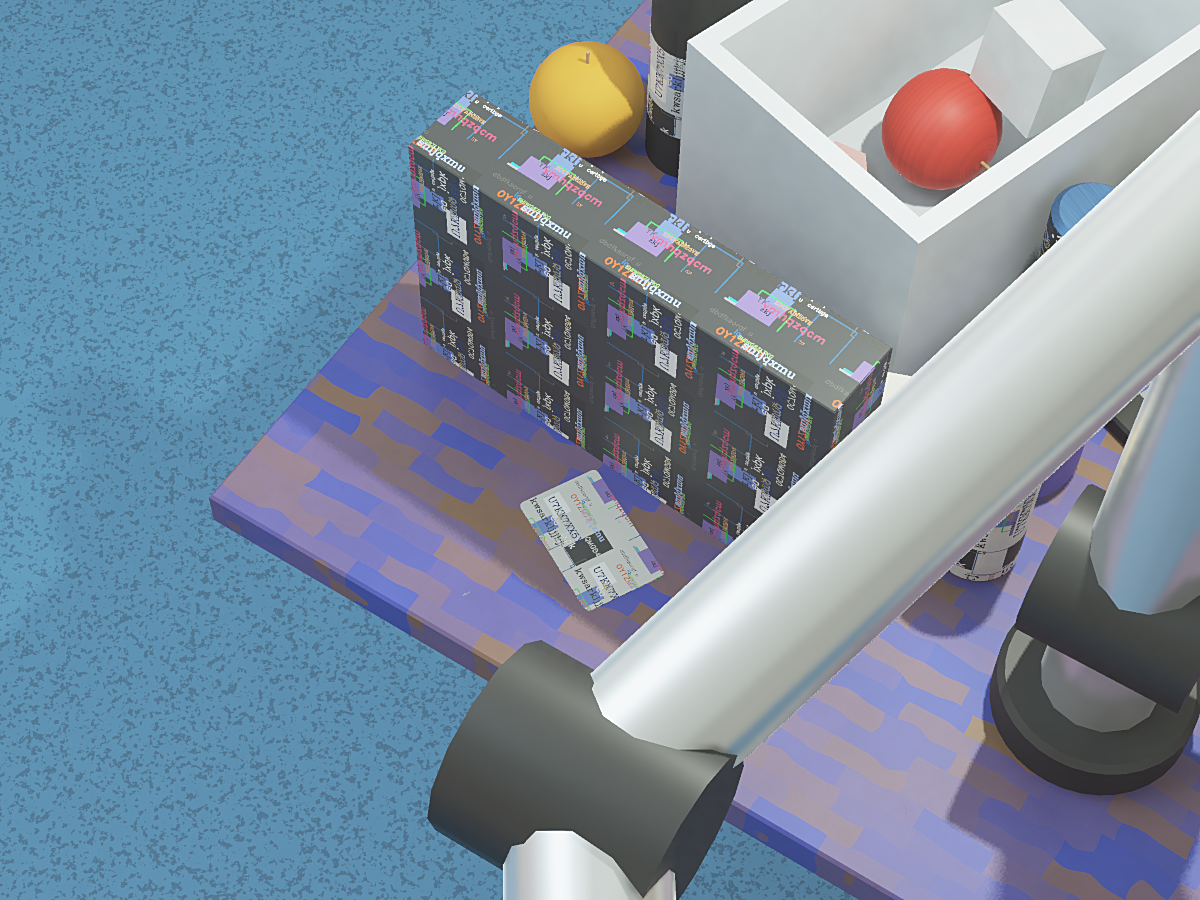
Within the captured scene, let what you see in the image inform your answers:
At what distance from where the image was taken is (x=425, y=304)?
57.07 inches

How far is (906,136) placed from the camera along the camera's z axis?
4.959 feet

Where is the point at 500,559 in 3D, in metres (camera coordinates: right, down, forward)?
(-0.060, 0.066, 1.403)

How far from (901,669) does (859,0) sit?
432 millimetres

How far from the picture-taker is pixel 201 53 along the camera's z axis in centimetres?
282.2

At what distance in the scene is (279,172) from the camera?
272.1 cm

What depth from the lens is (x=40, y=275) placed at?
2633 millimetres

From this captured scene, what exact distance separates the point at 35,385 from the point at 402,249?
43.7cm

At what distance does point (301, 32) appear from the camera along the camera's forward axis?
284.3 centimetres

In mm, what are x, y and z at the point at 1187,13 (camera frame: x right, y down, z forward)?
(372, -277, 1477)

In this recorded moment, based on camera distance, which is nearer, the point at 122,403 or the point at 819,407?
the point at 819,407

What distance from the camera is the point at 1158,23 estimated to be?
150.5 cm

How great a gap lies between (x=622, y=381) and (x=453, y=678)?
105.4cm

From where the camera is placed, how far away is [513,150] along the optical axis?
1.327 m

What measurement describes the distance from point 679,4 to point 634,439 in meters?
0.276

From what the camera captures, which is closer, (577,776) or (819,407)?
(577,776)

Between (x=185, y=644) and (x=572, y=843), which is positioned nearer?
(x=572, y=843)
